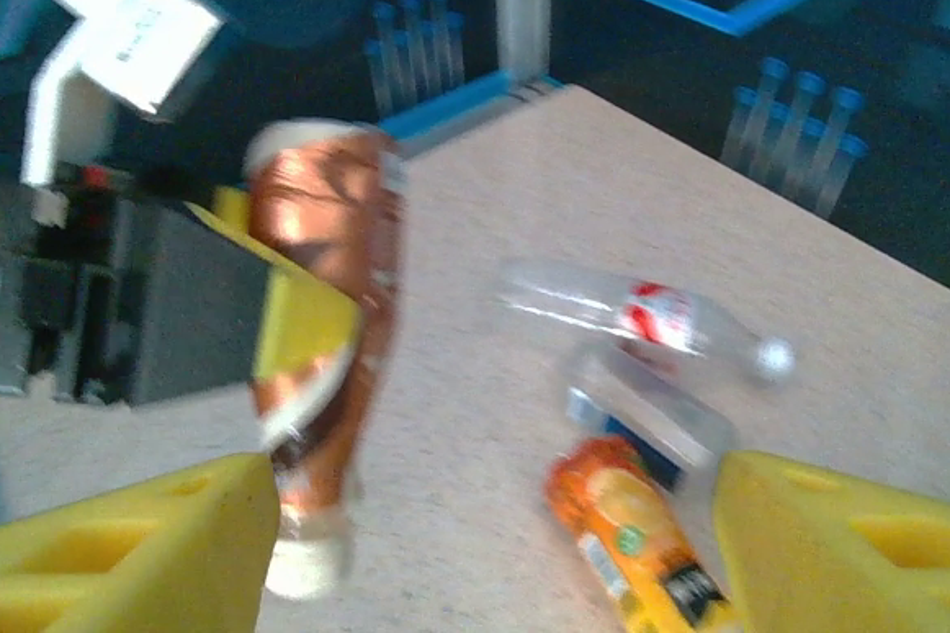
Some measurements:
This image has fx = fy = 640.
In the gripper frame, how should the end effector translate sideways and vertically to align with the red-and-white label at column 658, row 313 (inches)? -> 4.9 inches right; 7.0 inches down.
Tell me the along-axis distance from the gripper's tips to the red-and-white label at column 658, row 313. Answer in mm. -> Approx. 332 millimetres.
